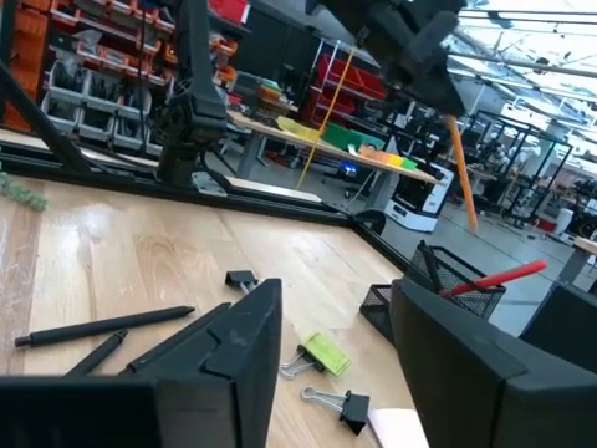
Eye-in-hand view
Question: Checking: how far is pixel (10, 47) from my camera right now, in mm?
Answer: 2005

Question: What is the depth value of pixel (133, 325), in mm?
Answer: 335

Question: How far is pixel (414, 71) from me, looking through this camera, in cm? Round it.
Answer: 42

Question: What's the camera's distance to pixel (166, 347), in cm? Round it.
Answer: 32

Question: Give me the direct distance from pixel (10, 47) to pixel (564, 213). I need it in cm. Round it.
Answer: 570

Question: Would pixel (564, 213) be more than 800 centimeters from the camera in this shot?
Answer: no

